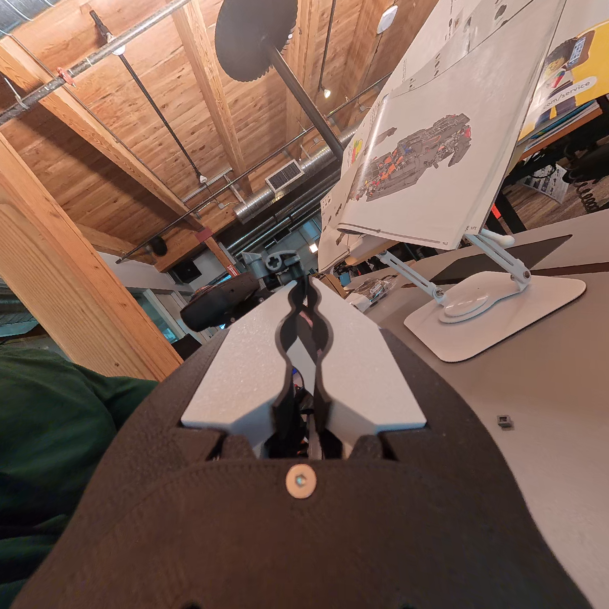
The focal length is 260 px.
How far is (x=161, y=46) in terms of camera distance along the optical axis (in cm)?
234.0

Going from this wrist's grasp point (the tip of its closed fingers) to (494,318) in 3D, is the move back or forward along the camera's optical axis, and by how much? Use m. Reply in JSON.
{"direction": "forward", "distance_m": 0.168}

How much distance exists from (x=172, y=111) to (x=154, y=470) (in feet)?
13.15

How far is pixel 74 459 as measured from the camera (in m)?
0.28

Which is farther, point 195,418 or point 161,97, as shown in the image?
point 161,97

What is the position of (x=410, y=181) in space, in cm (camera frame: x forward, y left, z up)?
(28.5, -11.8, 13.7)

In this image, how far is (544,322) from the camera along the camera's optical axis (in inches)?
10.44

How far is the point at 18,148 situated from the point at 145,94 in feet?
4.11

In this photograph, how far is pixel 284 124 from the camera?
4.52 metres

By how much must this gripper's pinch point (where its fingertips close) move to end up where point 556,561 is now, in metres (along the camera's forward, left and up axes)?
(-0.109, -0.042, -0.059)

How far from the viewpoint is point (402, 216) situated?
0.28m

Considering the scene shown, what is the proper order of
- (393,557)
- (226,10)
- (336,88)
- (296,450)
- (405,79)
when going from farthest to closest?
(336,88), (226,10), (405,79), (296,450), (393,557)

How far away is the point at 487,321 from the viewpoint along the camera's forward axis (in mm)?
323

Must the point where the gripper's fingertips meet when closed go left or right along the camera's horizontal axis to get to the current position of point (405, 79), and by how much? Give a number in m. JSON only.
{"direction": "right", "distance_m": 0.151}

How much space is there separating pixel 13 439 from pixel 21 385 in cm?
5.9

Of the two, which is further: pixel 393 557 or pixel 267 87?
pixel 267 87

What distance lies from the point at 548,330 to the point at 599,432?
0.404 ft

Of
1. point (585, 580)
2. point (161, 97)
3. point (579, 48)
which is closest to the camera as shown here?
point (585, 580)

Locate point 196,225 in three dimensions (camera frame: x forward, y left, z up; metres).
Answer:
(4.927, 2.089, 1.532)

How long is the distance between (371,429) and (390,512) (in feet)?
0.06

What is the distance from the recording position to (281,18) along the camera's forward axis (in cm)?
107.2

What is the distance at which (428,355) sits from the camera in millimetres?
350

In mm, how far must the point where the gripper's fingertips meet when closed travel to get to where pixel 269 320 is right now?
59

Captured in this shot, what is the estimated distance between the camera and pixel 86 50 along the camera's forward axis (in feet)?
6.66

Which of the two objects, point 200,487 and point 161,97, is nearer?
point 200,487

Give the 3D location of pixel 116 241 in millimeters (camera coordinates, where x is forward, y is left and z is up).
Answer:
(4250, 3126, 1047)

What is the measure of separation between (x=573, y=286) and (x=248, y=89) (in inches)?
170.92
